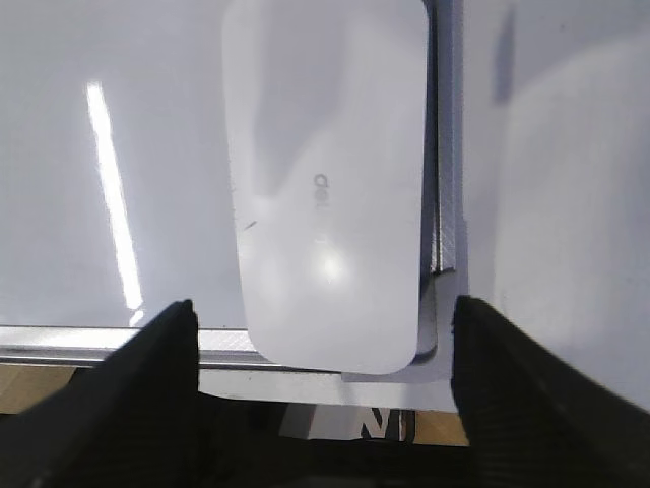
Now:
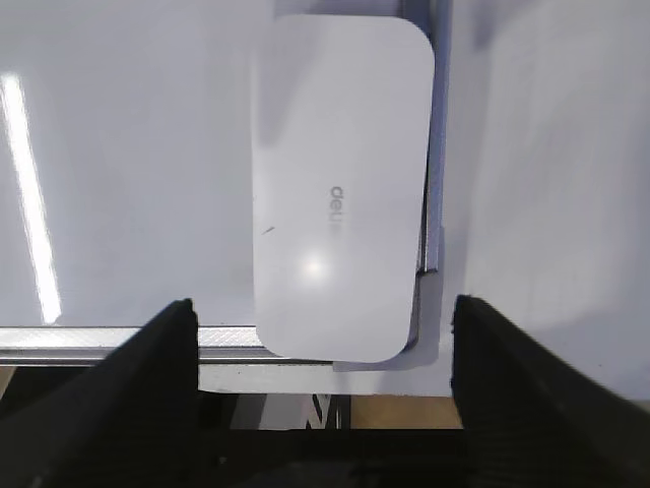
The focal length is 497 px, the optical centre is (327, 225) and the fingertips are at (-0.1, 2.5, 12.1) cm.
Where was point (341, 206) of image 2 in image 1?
[327, 197]
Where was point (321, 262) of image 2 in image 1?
[311, 260]
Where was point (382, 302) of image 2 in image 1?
[382, 305]
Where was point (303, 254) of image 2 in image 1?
[291, 251]
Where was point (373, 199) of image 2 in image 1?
[362, 188]
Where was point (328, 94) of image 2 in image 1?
[306, 68]
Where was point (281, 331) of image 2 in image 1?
[273, 337]
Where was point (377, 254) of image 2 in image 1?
[372, 251]
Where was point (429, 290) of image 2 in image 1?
[446, 292]
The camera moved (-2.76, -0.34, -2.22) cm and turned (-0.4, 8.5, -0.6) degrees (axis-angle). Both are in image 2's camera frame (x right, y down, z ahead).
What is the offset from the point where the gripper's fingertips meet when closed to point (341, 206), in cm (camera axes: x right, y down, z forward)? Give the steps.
Match in image 1: (327, 197)
Lens distortion: small
Corrected for the turn = (327, 197) rotated by (0.4, -8.5, 0.6) degrees = (253, 193)
Disparity in x = 253 - 341 = -88 px
Pixels from centre = 253 - 327 = -74 px
Depth = (focal length * move right - pixels from centre * move ahead) / disparity = (497 * (-2.76) - (-74) * (-2.22)) / (-88) = (-1371.72 - 164.28) / (-88) = -1536 / (-88) = 17.5 cm
Right of the camera = (x - centre x) * depth / focal length = (341 - 327) * 17.5 / 497 = 0.5 cm
Down from the camera = (y - centre y) * depth / focal length = (206 - 225) * 17.5 / 497 = -0.7 cm
From the fingertips = (right, down, depth) - fingertips = (0.5, -0.7, 17.5) - (-0.1, 2.5, 12.1) = (0.6, -3.2, 5.4) cm
Is that point where the fingertips would close? no
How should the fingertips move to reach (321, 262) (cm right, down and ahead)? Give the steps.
Match in image 1: (311, 260)
Lens distortion: small
Corrected for the turn = (311, 260) rotated by (0.4, -8.5, 0.6) degrees = (236, 256)
Disparity in x = 236 - 321 = -85 px
Pixels from centre = 236 - 327 = -91 px
Depth = (focal length * move right - pixels from centre * move ahead) / disparity = (497 * (-2.76) - (-91) * (-2.22)) / (-85) = (-1371.72 - 202.02) / (-85) = -1573.74 / (-85) = 18.5 cm
Right of the camera = (x - centre x) * depth / focal length = (321 - 327) * 18.5 / 497 = -0.2 cm
Down from the camera = (y - centre y) * depth / focal length = (262 - 225) * 18.5 / 497 = 1.4 cm
From the fingertips = (right, down, depth) - fingertips = (-0.2, 1.4, 18.5) - (-0.1, 2.5, 12.1) = (-0.1, -1.1, 6.4) cm
Is that point where the fingertips would close? no
